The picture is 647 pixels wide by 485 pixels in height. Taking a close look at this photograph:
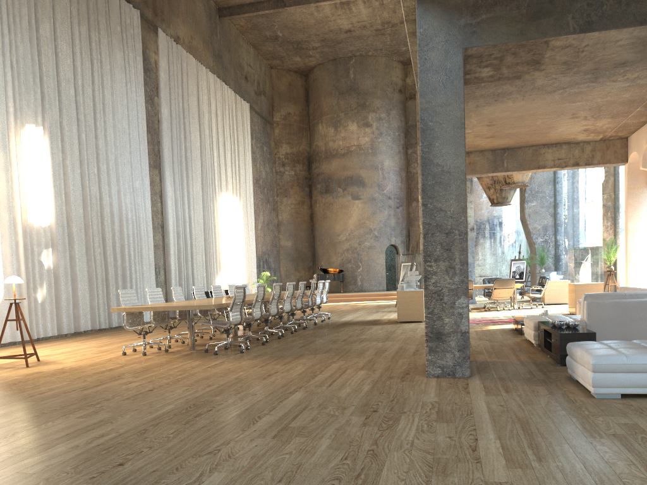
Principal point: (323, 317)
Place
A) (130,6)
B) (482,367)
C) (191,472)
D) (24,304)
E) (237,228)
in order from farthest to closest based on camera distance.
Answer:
(237,228), (130,6), (24,304), (482,367), (191,472)

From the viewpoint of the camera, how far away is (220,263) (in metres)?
20.4

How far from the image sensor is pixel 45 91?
1171 centimetres

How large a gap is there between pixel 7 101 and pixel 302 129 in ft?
63.2

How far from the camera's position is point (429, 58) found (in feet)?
18.1

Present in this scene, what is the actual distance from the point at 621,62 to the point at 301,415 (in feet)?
16.9

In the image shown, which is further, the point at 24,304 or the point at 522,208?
the point at 522,208

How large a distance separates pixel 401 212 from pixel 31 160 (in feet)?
62.7

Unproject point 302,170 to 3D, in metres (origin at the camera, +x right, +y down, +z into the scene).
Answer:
(-1.06, -7.60, 28.61)

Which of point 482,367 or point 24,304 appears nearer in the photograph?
point 482,367

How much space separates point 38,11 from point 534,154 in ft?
36.4

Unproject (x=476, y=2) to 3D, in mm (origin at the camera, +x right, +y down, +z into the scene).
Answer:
(1479, -3057, 5381)

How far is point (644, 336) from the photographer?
740cm

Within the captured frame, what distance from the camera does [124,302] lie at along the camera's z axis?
28.4ft

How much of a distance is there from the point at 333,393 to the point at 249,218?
1931cm

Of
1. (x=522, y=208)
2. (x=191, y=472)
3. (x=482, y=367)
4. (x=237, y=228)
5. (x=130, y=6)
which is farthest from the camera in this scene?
(x=237, y=228)

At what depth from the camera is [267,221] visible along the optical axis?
86.7ft

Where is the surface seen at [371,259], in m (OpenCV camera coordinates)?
(2.35, -2.81, 27.03)

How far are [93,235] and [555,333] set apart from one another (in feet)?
35.7

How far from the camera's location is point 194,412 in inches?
181

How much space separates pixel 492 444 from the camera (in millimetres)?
3429

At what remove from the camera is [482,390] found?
16.5 ft

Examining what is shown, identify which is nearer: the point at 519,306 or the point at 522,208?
the point at 519,306
